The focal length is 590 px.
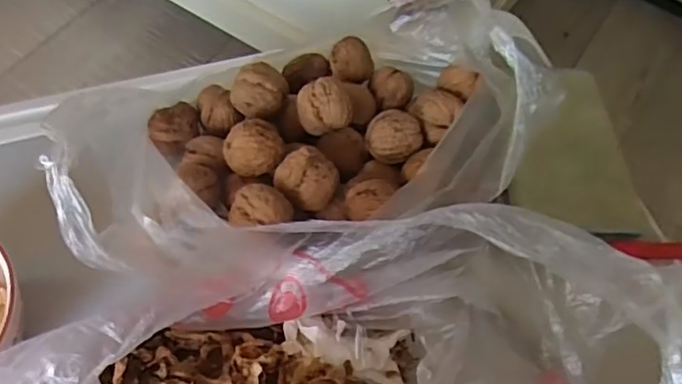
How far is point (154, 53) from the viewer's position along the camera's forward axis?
2.549ft

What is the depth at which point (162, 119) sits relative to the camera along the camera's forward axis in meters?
0.407

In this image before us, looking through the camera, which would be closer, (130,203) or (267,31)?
(130,203)

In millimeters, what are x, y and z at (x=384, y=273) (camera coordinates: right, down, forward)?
(22, 43, 313)

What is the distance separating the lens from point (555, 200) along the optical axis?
431mm

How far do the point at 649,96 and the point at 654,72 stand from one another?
41 mm

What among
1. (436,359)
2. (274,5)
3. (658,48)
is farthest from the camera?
(658,48)

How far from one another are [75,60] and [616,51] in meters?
0.721

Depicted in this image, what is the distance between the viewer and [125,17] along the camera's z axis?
2.604 ft

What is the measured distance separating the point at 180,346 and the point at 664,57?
30.59 inches

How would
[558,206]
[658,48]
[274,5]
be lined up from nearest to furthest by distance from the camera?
[558,206], [274,5], [658,48]

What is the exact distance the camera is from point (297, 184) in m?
0.366

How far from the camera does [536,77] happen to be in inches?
11.91

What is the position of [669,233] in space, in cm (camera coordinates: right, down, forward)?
(38.3, 4.8, 72.2)

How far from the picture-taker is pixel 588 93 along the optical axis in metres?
0.466

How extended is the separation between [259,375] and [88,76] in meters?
0.569

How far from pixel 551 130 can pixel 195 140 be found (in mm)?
262

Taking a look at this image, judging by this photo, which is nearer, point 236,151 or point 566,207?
point 236,151

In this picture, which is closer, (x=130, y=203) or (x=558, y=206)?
(x=130, y=203)

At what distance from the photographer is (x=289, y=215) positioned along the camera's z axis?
350 mm

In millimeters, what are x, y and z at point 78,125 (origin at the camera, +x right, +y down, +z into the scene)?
(-130, -33, 287)

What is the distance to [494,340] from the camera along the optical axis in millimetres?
300

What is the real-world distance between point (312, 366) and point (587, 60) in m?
0.669
